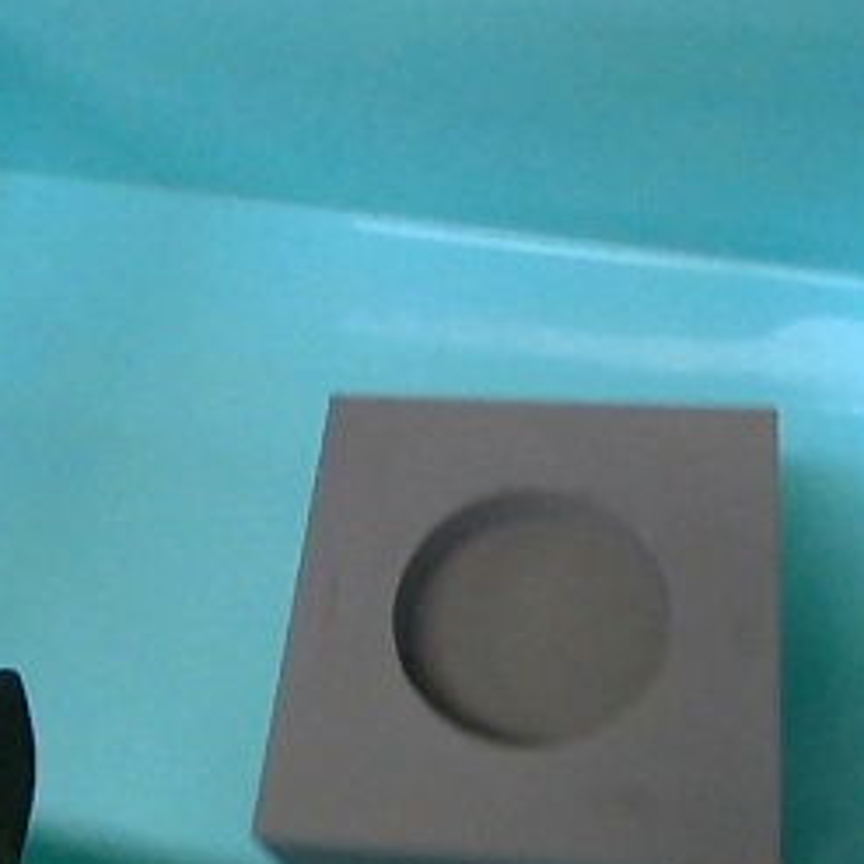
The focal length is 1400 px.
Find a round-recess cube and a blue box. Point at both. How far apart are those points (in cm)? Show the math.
Round-recess cube: at (708, 526), depth ≈ 26.1 cm
Blue box: at (397, 68), depth ≈ 35.8 cm
Offset across the image ≈ 12.6 cm
Depth offset = 35.8 − 26.1 = 9.7 cm
Straight-line distance = √(offset across the image² + depth offset²) = √(12.6² + 9.7²) = 15.9 cm
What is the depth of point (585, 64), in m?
0.340
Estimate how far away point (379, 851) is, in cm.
23.7
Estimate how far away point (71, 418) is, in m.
0.389
